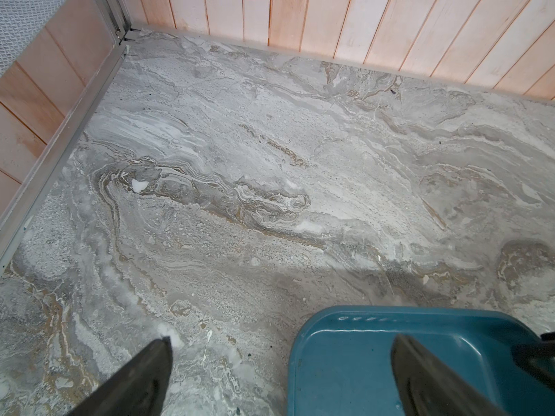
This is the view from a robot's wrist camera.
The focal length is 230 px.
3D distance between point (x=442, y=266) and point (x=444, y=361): 10.3 centimeters
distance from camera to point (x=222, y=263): 27.2 centimeters
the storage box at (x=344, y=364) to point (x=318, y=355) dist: 2.7 centimeters
